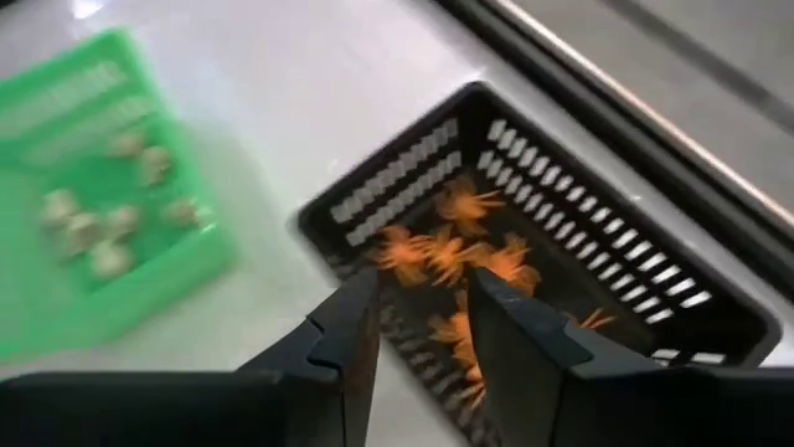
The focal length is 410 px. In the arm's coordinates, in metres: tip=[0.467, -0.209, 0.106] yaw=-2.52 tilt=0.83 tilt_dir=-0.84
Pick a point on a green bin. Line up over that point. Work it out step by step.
Green bin: pixel (124, 50)
Where the gripper would land: (440, 350)
Offset right in the picture ≈ -0.170 m
Offset up in the picture ≈ 0.156 m
Picture right, in the arm's axes = (cos(yaw), sin(yaw)) = (cos(-2.52), sin(-2.52)) = (-0.813, -0.582)
Picture up, in the arm's axes = (-sin(yaw), cos(yaw)) = (0.582, -0.813)
Move = offset right * picture right + offset up * picture up = -0.170 * (-0.813, -0.582) + 0.156 * (0.582, -0.813) = (0.229, -0.028) m
New position = tip + move = (0.467, -0.209) + (0.229, -0.028) = (0.696, -0.237) m
Distance to move = sqrt(0.229^2 + (-0.028)^2) = 0.231 m
Lined up to begin with (within 0.02 m)? 0.231 >= 0.02, so no
